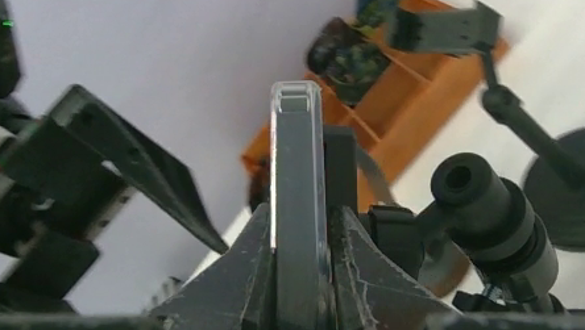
1. From the camera's point of view, is the phone located at (x=298, y=188) more than 3 inches away? Reply YES or NO.
YES
2. Pixel (x=111, y=46): how much farther than pixel (x=510, y=66)? Report lengths in inches. Leave out the unit.
6.6
3. Figure out the depth difference between pixel (x=9, y=126) and the closer pixel (x=377, y=272)
Report lengths in inches. Leave out the unit.
9.9
4. Estimate the true distance between the phone located at (x=298, y=188) and pixel (x=510, y=66). Report lengths in inches. Leave out the unit.
21.9
5. Please tell me the depth of pixel (x=171, y=188) as seen from the camera. Report lengths in inches. Leave out the unit.
12.9
6. what depth is pixel (x=579, y=51) at
Report lengths in inches. Leave out the unit.
21.6
